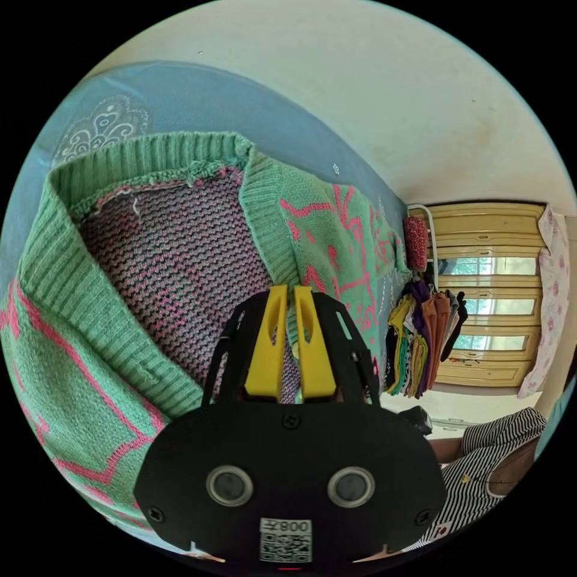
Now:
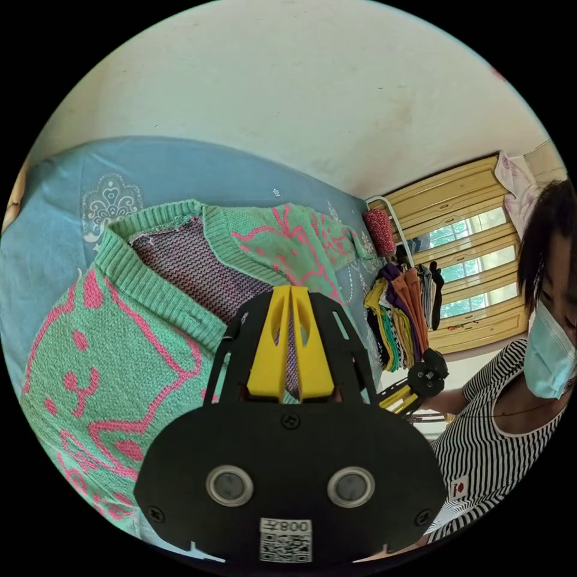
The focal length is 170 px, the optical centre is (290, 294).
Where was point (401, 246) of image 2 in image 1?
[430, 264]
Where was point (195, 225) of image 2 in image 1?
[224, 180]
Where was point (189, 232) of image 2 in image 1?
[210, 191]
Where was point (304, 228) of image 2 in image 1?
[361, 224]
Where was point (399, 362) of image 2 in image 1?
[402, 388]
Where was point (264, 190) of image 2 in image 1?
[324, 161]
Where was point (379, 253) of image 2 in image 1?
[409, 265]
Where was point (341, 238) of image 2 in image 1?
[386, 242]
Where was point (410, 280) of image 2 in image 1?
[441, 309]
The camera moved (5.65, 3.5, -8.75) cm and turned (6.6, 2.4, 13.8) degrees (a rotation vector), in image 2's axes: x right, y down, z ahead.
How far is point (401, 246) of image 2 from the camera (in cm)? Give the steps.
Same point in image 1: (430, 264)
Lens distortion: too large to triangulate
Depth ≈ 126.1 cm
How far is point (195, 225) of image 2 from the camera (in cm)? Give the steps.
Same point in image 1: (224, 180)
Lens distortion: too large to triangulate
Depth ≈ 21.6 cm
